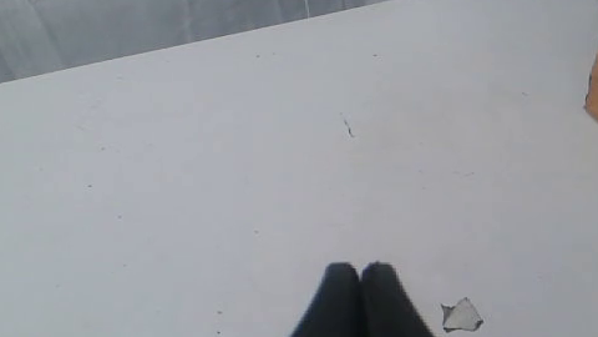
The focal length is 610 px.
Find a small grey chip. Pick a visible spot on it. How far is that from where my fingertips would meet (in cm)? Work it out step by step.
Where the fingertips would meet: at (360, 308), depth ≈ 12.0 cm
Small grey chip: at (461, 316), depth ≈ 32.6 cm
Forward = object depth - fingertip depth = 32.6 - 12.0 = 20.6 cm
Right of the fingertips ≈ 5.7 cm
Down from the fingertips ≈ 5.9 cm
Straight-line distance = sqrt(forward^2 + right^2 + down^2) = sqrt(20.6^2 + 5.7^2 + 5.9^2) = 22.2 cm
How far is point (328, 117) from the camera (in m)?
0.518
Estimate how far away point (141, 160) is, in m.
0.505
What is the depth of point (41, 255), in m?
0.421
